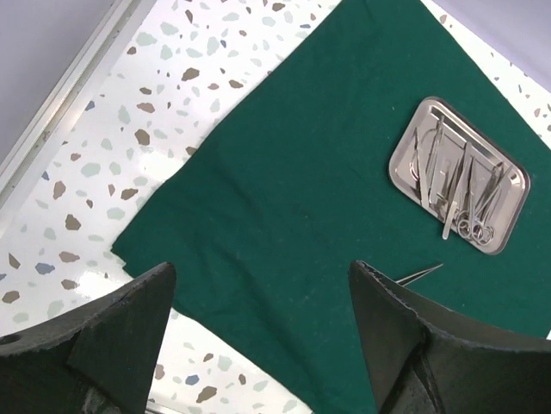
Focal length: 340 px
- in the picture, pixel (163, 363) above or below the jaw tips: below
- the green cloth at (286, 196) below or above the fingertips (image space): above
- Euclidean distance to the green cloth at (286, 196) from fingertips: 304 millimeters
